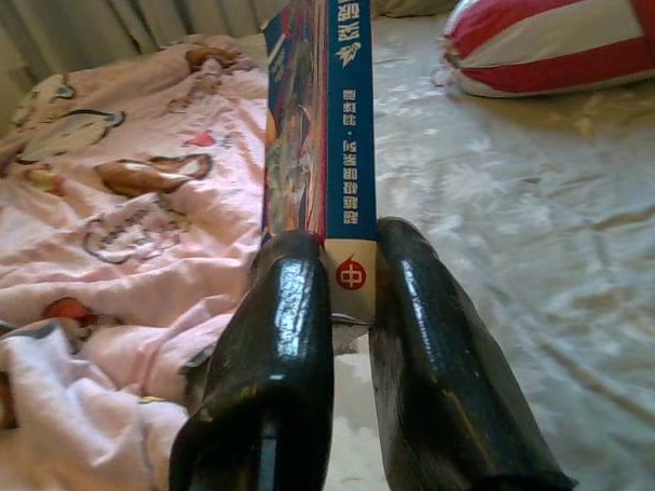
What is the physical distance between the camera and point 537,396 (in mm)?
394

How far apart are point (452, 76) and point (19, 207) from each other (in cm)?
81.2

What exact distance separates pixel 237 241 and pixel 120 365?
201mm

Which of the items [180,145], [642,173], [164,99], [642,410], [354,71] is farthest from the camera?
[164,99]

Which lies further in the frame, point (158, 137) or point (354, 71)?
point (158, 137)

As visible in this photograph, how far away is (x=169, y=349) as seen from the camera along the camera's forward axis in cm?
43.3

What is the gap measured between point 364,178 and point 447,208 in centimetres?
54.8

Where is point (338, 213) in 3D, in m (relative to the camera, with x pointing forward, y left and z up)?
(0.083, -0.002, 0.006)

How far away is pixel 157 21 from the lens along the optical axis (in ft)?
4.108

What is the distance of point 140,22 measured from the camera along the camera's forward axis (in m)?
1.242

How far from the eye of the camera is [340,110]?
8.6cm

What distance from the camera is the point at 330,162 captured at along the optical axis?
0.084 metres

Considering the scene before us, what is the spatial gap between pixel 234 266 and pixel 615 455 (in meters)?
0.408

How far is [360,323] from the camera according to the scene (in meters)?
0.080

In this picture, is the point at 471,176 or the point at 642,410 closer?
the point at 642,410

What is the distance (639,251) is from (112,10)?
54.03 inches

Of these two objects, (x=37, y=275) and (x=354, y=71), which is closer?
(x=354, y=71)

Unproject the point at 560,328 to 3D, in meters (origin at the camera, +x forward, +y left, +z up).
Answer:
(0.443, -0.236, -0.084)

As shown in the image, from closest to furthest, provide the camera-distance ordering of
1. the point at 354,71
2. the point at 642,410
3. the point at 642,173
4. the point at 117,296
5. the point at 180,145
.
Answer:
1. the point at 354,71
2. the point at 642,410
3. the point at 117,296
4. the point at 642,173
5. the point at 180,145

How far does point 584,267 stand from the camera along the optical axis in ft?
1.637

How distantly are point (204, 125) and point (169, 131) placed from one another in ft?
0.229

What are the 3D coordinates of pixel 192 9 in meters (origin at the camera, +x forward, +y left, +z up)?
(1.268, 0.403, 0.704)

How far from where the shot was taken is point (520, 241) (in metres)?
0.543
